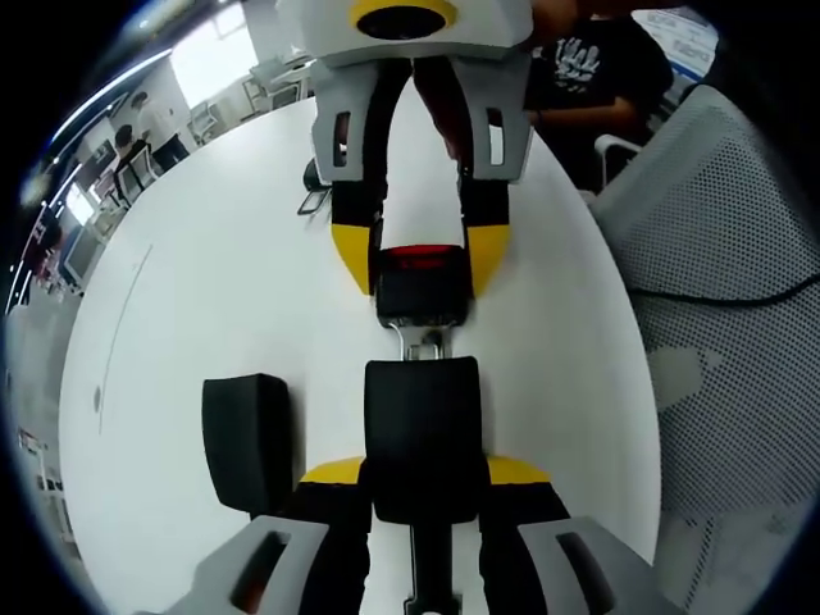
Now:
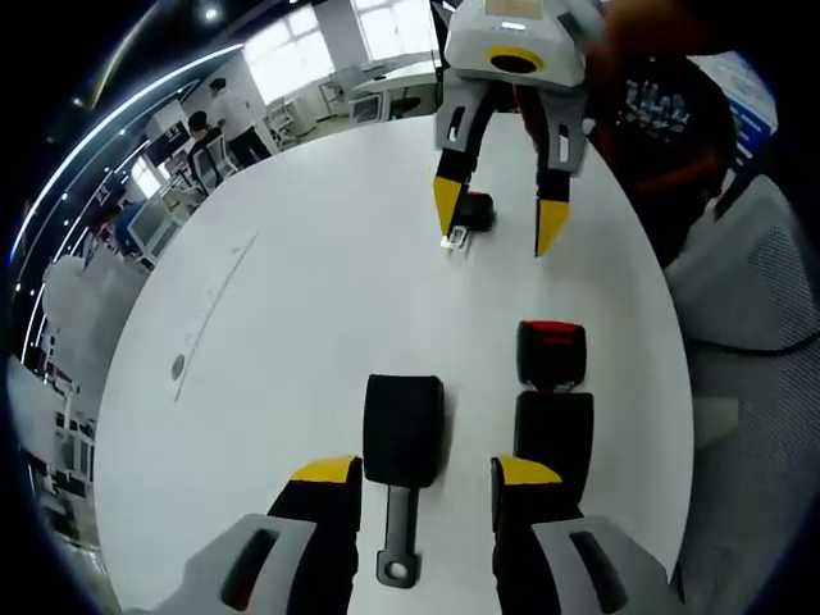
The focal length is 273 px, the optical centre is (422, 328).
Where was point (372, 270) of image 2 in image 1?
[233, 262]
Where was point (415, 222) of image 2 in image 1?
[282, 199]
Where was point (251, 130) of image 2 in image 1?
[175, 137]
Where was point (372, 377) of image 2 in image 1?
[207, 387]
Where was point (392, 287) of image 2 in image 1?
[248, 276]
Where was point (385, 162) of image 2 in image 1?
[271, 145]
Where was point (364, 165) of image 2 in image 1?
[251, 153]
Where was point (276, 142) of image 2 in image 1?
[199, 147]
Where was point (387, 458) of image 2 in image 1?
[232, 483]
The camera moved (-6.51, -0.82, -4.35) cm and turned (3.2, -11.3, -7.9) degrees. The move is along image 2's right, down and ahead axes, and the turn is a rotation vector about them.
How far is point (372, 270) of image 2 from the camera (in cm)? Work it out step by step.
Match in image 1: (233, 262)
Lens distortion: too large to triangulate
Depth: about 26.6 cm
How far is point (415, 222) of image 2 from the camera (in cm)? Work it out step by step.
Match in image 1: (282, 199)
Lens distortion: too large to triangulate
Depth: about 29.2 cm
